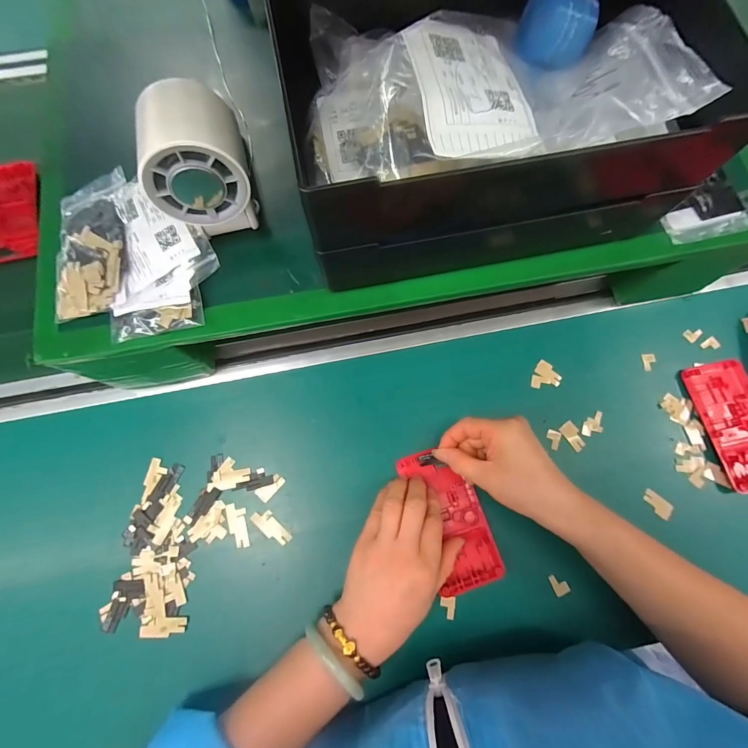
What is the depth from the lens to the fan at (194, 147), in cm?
25.3
